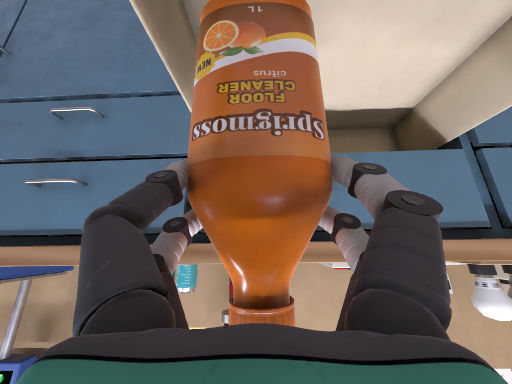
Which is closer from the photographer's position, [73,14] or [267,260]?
[267,260]

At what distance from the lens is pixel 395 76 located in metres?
0.388

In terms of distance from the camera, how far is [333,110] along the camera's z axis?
0.483 meters

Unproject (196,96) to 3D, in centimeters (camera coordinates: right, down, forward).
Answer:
(-4.1, -6.6, 12.9)

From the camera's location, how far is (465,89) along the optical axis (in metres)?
0.354

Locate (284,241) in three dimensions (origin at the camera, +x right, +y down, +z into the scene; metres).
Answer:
(0.016, 0.027, 0.102)

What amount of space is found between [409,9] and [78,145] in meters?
0.658

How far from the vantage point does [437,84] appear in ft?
1.342

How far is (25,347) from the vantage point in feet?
2.653

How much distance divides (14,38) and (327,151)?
0.908m

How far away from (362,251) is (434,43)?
449 mm

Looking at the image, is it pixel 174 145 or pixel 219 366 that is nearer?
pixel 219 366

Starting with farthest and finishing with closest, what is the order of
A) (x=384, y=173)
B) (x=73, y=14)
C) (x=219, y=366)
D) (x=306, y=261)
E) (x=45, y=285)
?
(x=45, y=285) > (x=73, y=14) > (x=306, y=261) > (x=384, y=173) > (x=219, y=366)

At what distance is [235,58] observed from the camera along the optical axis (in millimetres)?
125

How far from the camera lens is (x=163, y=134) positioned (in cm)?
41.1

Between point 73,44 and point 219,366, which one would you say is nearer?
point 219,366

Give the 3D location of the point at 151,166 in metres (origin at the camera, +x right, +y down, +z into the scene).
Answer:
(-0.219, -0.053, 0.390)

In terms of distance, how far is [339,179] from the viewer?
0.113 metres

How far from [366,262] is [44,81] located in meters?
0.756

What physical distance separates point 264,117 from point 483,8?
1.435 ft

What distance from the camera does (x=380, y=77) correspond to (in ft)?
1.279

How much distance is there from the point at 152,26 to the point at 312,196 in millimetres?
232

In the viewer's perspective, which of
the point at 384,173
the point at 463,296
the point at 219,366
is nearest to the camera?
the point at 219,366
